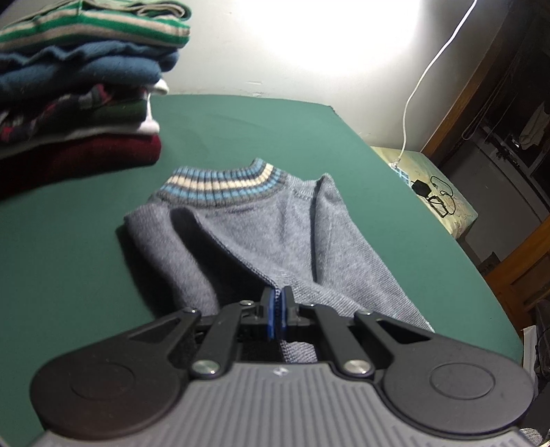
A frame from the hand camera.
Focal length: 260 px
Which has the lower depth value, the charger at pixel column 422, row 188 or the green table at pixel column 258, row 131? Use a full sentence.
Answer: Between the green table at pixel column 258, row 131 and the charger at pixel column 422, row 188, the nearer to the camera turns out to be the green table.
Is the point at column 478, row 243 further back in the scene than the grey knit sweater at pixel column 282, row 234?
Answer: yes
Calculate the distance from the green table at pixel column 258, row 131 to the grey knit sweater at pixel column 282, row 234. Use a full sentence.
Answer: Measured point to point, the green table at pixel column 258, row 131 and the grey knit sweater at pixel column 282, row 234 are 9.2 in apart.
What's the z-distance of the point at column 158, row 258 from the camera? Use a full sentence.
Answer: The distance from the camera to the point at column 158, row 258 is 7.3 in.
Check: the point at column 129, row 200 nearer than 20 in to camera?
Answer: yes
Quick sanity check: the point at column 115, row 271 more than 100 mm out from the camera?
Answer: yes
